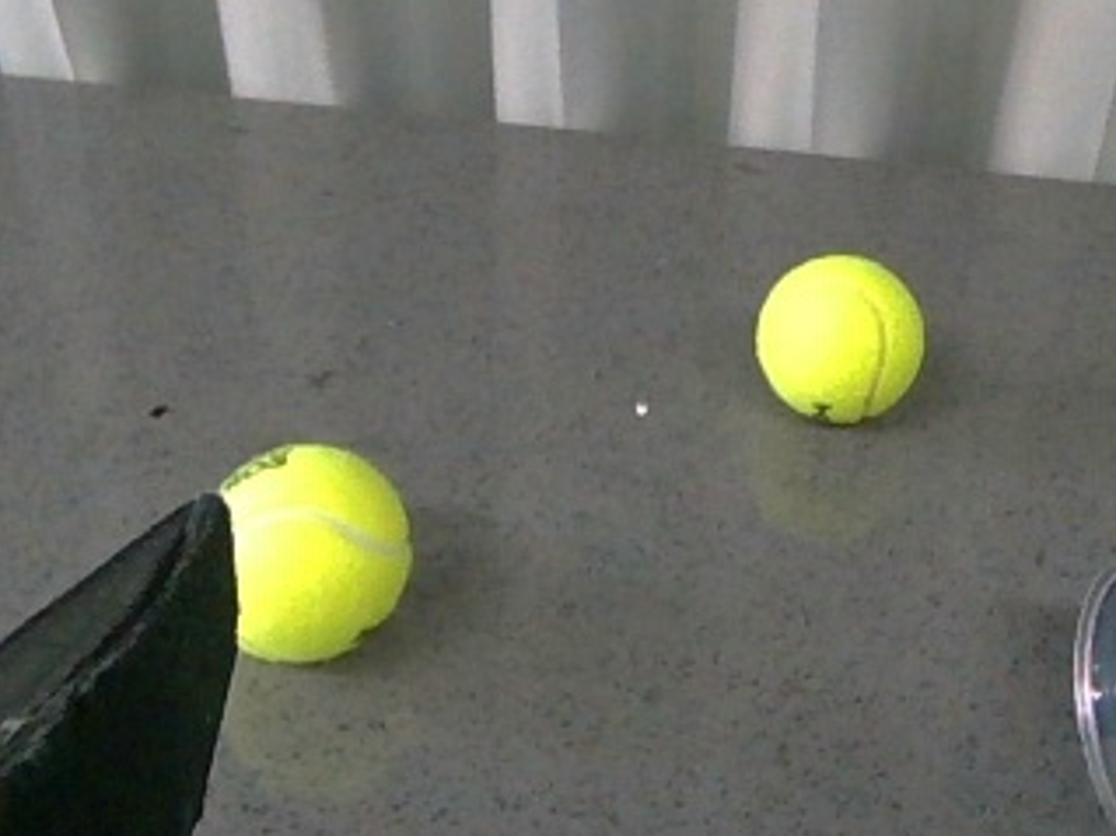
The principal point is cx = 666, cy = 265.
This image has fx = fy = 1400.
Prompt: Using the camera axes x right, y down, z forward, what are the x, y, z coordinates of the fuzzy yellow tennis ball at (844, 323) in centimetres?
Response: (6.9, 2.2, 53.7)

